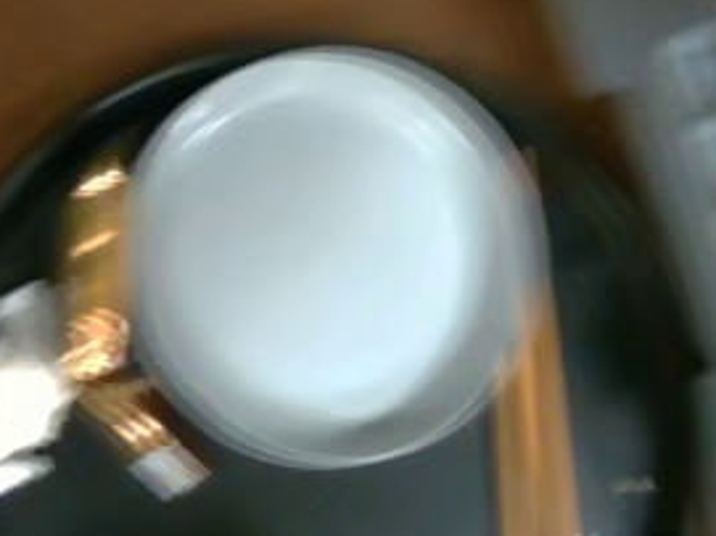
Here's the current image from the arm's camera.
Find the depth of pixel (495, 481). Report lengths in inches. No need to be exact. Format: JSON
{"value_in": 16}
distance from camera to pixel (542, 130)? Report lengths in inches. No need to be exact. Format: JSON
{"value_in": 18}
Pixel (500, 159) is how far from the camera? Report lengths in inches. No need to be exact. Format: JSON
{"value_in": 17}
